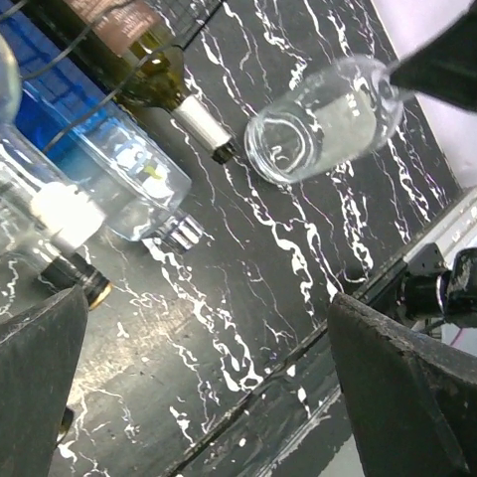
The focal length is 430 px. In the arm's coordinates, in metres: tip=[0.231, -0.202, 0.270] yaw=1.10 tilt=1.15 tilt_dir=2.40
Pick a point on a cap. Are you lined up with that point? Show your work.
Cap: at (70, 272)
Spot straight below the gripper: (51, 312)
Offset right in the image ≈ -0.002 m
Offset up in the image ≈ 0.027 m
Image right, in the arm's axes = (cos(yaw), sin(yaw)) = (cos(1.10), sin(1.10)) = (0.454, 0.891)
Image up, in the arm's axes = (-sin(yaw), cos(yaw)) = (-0.891, 0.454)
Move = offset right × image right + offset up × image up = -0.002 × (0.454, 0.891) + 0.027 × (-0.891, 0.454) = (-0.025, 0.010) m
Goal = tip + move = (0.231, -0.202) + (-0.025, 0.010) = (0.206, -0.192) m
Length of the move = √((-0.025)² + 0.010²) = 0.027 m
Lined up (within 0.02 m)? 0.027 ≥ 0.02, so no
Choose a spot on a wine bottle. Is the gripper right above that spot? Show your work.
Wine bottle: at (131, 37)
Spot straight below the gripper: (51, 312)
Offset right in the image ≈ 0.031 m
Offset up in the image ≈ 0.222 m
Image right, in the arm's axes = (cos(yaw), sin(yaw)) = (cos(1.10), sin(1.10)) = (0.454, 0.891)
Image up, in the arm's axes = (-sin(yaw), cos(yaw)) = (-0.891, 0.454)
Move = offset right × image right + offset up × image up = 0.031 × (0.454, 0.891) + 0.222 × (-0.891, 0.454) = (-0.184, 0.128) m
Goal = tip + move = (0.231, -0.202) + (-0.184, 0.128) = (0.047, -0.074) m
Length of the move = √((-0.184)² + 0.128²) = 0.224 m
Lined up (within 0.02 m)? 0.224 ≥ 0.02, so no
